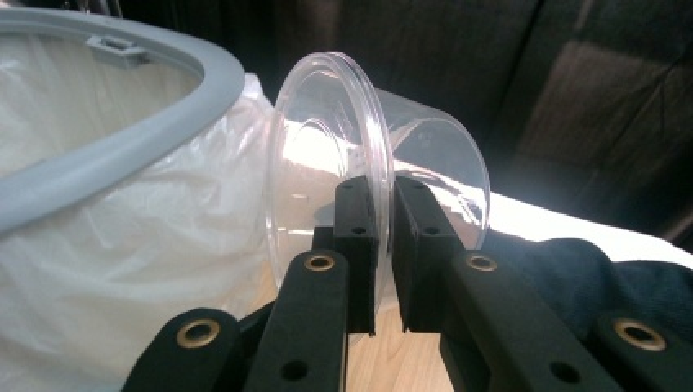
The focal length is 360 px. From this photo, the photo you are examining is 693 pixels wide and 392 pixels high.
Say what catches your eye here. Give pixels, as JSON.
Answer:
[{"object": "clear cup", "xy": [360, 155]}]

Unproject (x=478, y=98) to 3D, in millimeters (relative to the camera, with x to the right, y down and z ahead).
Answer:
(432, -321, 1163)

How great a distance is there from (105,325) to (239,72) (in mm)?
134

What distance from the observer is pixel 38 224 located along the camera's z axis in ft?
0.336

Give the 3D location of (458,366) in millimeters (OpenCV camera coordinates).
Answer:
(22, 33, 69)

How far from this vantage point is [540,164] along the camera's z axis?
1.213 metres

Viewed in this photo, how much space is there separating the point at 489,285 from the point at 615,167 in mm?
1365

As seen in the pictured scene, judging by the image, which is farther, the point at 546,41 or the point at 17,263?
the point at 546,41

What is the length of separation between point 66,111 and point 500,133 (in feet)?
3.935

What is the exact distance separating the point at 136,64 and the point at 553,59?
1.135 m

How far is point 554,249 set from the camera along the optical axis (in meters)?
0.368

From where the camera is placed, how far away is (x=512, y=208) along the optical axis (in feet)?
4.211

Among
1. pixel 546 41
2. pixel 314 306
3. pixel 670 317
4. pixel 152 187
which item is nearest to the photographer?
pixel 314 306

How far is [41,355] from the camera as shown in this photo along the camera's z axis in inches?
4.59

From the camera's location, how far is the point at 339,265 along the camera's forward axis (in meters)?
0.072

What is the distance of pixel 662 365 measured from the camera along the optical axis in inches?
1.96

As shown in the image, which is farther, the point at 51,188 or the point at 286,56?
the point at 286,56

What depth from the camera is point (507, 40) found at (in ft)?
3.407
